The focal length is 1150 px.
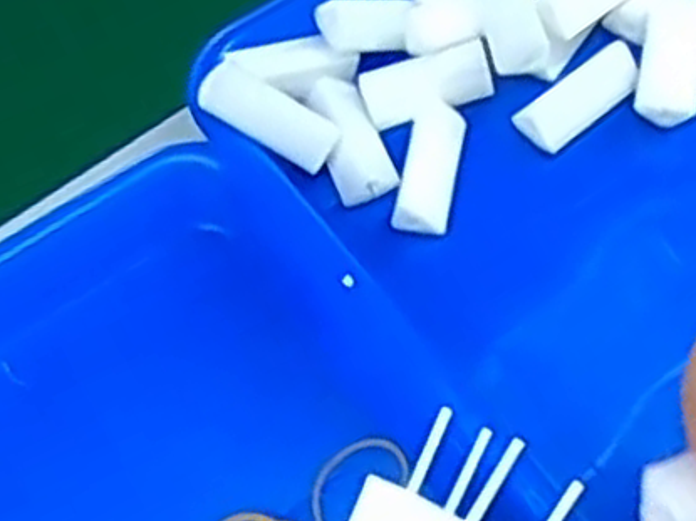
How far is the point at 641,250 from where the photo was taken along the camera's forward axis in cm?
38.9

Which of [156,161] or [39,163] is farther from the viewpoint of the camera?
[39,163]

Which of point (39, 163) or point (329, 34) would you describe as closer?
point (329, 34)

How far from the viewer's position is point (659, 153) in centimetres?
39.7

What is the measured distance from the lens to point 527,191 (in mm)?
393

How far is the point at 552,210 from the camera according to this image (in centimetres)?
39.2

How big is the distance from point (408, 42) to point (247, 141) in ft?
0.238

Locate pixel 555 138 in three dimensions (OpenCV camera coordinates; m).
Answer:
(0.071, -0.042, 0.391)

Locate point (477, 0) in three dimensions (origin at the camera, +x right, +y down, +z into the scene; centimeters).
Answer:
(4.5, -9.1, 40.1)

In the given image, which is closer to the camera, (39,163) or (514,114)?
(514,114)

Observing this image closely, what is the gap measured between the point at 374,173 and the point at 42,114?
58.2 cm

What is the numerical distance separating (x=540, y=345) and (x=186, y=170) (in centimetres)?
13.0

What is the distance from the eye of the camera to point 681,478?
25.4cm

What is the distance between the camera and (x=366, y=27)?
406mm

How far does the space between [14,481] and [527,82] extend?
0.733ft

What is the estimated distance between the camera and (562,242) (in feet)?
1.276

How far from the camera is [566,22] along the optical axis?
1.350 ft

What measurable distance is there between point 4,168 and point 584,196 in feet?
2.061

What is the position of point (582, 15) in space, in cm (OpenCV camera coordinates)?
(8.5, -8.9, 41.1)

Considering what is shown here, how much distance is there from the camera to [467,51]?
0.403m

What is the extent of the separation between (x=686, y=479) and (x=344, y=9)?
8.55 inches
